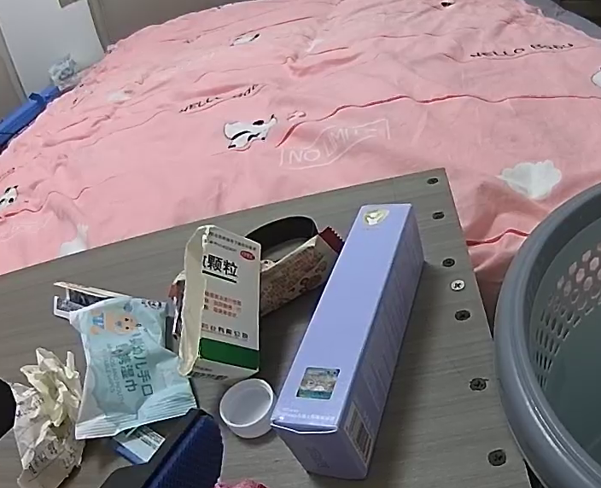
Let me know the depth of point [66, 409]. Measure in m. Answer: 0.274 m
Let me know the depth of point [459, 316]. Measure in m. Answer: 0.277 m
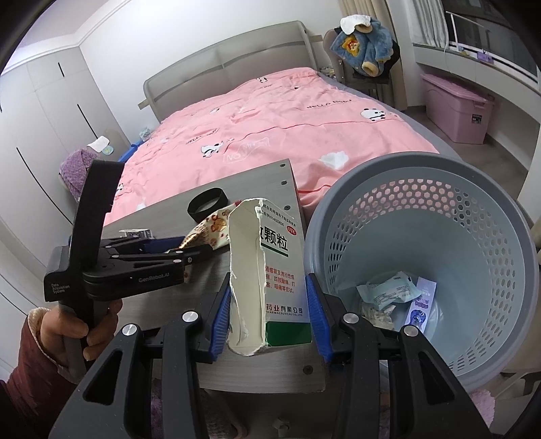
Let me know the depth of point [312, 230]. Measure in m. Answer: 0.186 m
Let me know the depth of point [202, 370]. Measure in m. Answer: 0.149 m
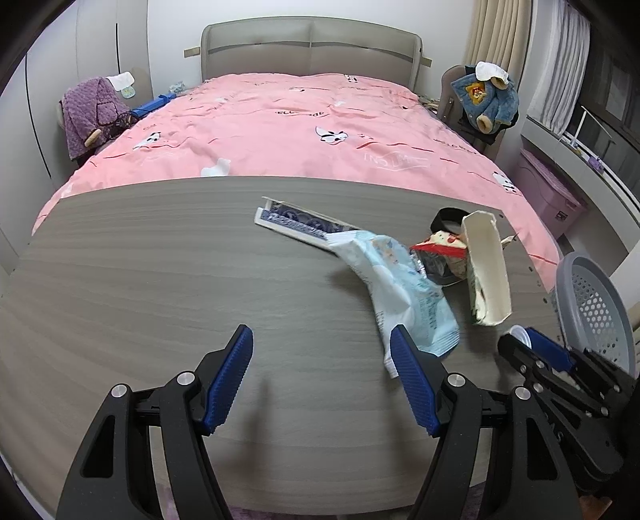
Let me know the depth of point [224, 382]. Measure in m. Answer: 0.077 m
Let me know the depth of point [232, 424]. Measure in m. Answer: 0.120 m
